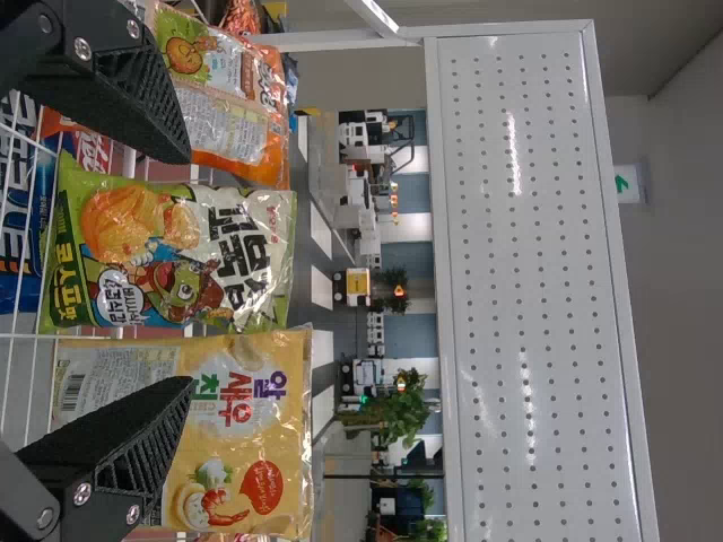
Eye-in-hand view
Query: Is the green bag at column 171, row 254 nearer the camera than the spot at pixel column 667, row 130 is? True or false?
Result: true
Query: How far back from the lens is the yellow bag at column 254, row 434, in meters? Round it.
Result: 0.38m
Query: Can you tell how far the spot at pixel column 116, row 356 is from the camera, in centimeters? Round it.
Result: 39cm
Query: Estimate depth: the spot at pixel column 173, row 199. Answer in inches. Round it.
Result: 16in
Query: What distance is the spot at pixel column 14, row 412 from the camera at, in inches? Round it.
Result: 15in
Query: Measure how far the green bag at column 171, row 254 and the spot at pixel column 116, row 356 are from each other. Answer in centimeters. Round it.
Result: 10cm
